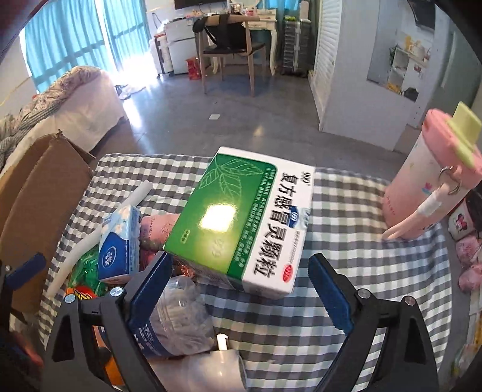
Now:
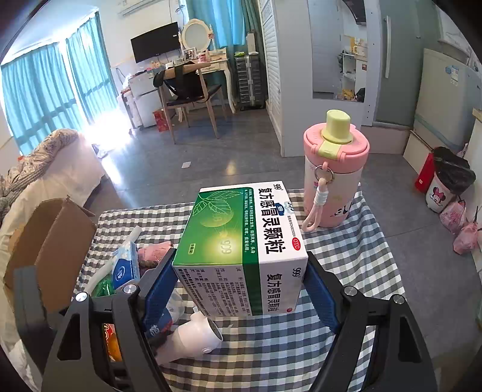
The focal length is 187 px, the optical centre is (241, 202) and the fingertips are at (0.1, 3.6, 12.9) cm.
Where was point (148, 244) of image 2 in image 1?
[158, 210]
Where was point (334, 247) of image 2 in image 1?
[408, 267]
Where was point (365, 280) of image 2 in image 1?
[426, 316]
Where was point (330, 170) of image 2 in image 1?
[459, 179]
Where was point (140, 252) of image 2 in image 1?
[145, 222]
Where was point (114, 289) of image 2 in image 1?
[99, 277]
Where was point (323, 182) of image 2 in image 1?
[445, 191]
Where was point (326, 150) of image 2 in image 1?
[465, 152]
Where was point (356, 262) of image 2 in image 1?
[424, 292]
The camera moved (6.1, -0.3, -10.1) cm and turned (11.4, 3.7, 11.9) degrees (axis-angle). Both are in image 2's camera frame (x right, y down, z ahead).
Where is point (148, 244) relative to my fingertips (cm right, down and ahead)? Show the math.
In image 1: (158, 210)
Lens distortion: too large to triangulate
Estimated depth ≈ 28.6 cm
Right of the camera ≈ -16.0 cm
Down from the camera ≈ 7.1 cm
Offset = (right, down, depth) - fingertips = (-16.0, 7.1, 28.6) - (0.1, 3.6, 12.9) = (-16.1, 3.5, 15.7) cm
Between the fingers? no
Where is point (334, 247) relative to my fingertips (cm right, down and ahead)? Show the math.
In image 1: (408, 267)
Lens distortion: too large to triangulate
Estimated depth ≈ 23.6 cm
Right of the camera ≈ 13.3 cm
Down from the camera ≈ 6.3 cm
Offset = (right, down, depth) - fingertips = (13.3, 6.3, 23.6) - (0.1, 3.6, 12.9) = (13.2, 2.7, 10.7) cm
Between the fingers? no
